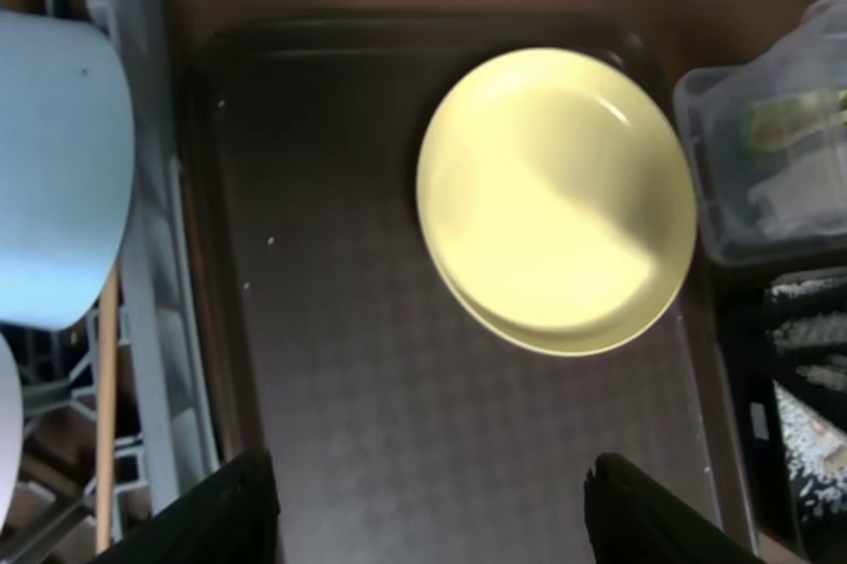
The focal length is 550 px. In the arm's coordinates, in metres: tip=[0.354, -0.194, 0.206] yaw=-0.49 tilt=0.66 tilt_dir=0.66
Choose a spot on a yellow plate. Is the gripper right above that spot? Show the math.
Yellow plate: pixel (556, 192)
Spot straight below the gripper: (311, 396)
Error right in the picture ≈ 0.143 m
Error up in the picture ≈ 0.124 m
Picture right, in the arm's axes = (cos(yaw), sin(yaw)) = (cos(-0.49), sin(-0.49)) = (0.882, -0.471)
Picture up, in the arm's axes = (-sin(yaw), cos(yaw)) = (0.471, 0.882)
Move = error right × picture right + error up × picture up = 0.143 × (0.882, -0.471) + 0.124 × (0.471, 0.882) = (0.185, 0.042) m
Target = tip + move = (0.354, -0.194) + (0.185, 0.042) = (0.539, -0.152) m
Distance to move = √(0.185² + 0.042²) = 0.190 m
Lined up (within 0.02 m)? 0.190 ≥ 0.02, so no
